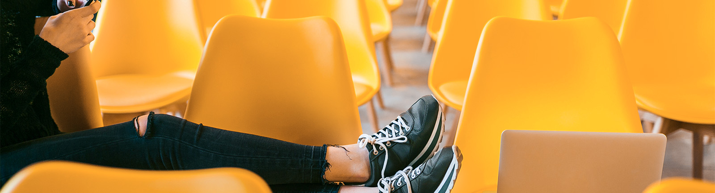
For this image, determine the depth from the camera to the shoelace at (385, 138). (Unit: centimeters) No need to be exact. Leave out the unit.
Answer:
139
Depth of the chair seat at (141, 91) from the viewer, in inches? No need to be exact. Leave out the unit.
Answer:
76
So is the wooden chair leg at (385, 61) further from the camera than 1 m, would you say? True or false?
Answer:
True.
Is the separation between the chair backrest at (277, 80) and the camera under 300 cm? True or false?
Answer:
True.
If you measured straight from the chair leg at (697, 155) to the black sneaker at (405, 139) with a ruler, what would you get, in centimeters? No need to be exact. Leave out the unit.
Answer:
108
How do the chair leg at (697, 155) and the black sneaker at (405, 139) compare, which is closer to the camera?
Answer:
black sneaker
